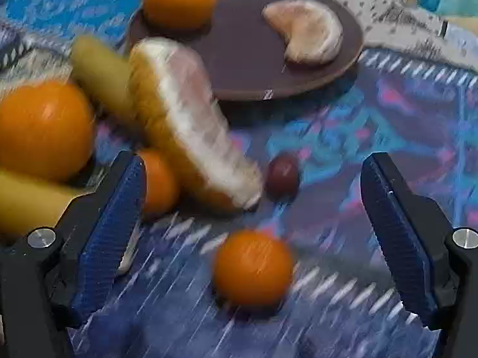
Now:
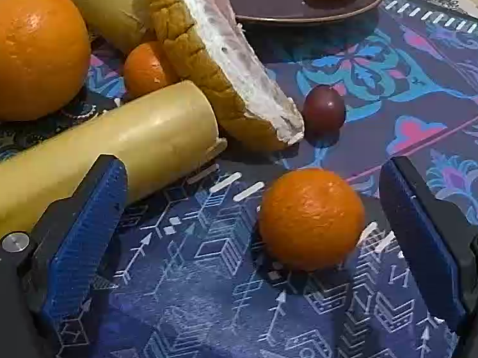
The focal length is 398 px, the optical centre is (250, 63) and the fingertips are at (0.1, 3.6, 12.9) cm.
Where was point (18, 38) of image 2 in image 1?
[36, 127]
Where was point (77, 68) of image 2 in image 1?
[83, 146]
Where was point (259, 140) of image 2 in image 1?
[220, 204]
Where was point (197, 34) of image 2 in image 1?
[169, 120]
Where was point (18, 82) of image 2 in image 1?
[38, 160]
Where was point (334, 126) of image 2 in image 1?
[291, 188]
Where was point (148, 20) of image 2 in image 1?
[135, 106]
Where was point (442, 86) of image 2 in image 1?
[406, 142]
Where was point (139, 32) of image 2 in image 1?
[131, 113]
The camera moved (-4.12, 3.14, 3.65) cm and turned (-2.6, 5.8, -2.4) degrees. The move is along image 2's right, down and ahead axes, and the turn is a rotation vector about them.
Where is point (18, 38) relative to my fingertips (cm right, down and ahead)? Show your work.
Match in image 1: (36, 127)
Lens distortion: too large to triangulate
Depth ≈ 13.8 cm
Right of the camera ≈ -9.2 cm
Down from the camera ≈ -1.0 cm
From the fingertips = (right, down, depth) - fingertips = (-9.2, -1.0, 13.8) - (0.1, 3.6, 12.9) = (-9.3, -4.6, 0.9) cm
Is that point where the fingertips would close? no
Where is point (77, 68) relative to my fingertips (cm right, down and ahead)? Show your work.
Match in image 1: (83, 146)
Lens distortion: too large to triangulate
Depth ≈ 16.1 cm
Right of the camera ≈ -7.5 cm
Down from the camera ≈ 0.2 cm
From the fingertips = (right, down, depth) - fingertips = (-7.5, 0.2, 16.1) - (0.1, 3.6, 12.9) = (-7.6, -3.4, 3.2) cm
Is that point where the fingertips would close? no
